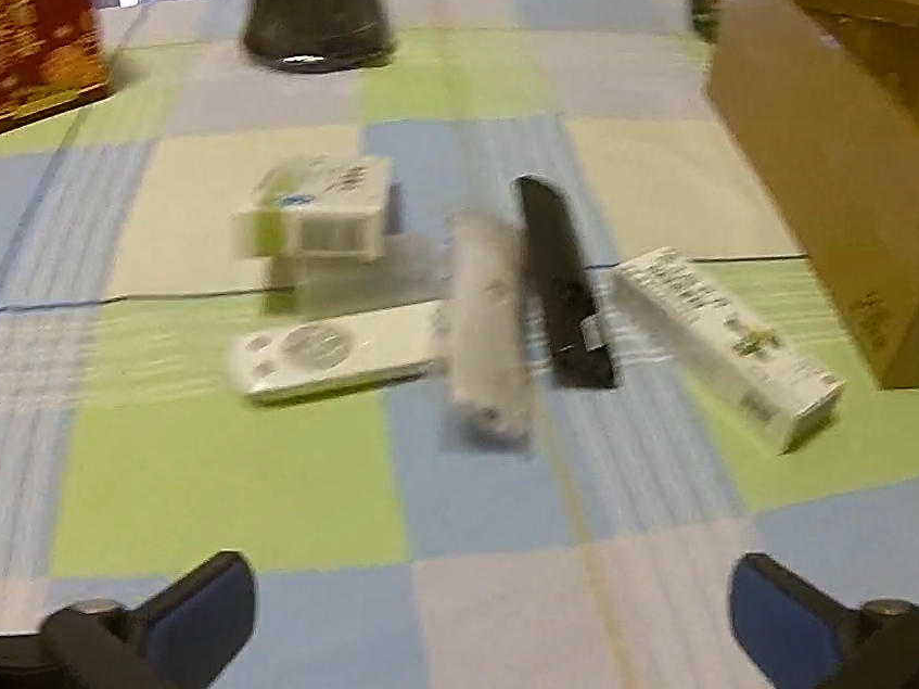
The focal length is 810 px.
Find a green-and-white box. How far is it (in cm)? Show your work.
Location: (310, 204)
Edge pixels: (244, 204), (389, 208)
Size in pixels = √((389 - 244)² + (208 - 204)²) = 145 px
Real size ≈ 7.0 cm
Distance from the camera = focal length × real size / size in pixels = 810 × 7.0 / 145 = 39.1 cm
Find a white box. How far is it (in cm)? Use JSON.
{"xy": [720, 342], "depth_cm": 36.9}
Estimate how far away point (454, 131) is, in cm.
54.0
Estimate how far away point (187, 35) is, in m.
0.636
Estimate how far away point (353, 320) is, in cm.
37.9
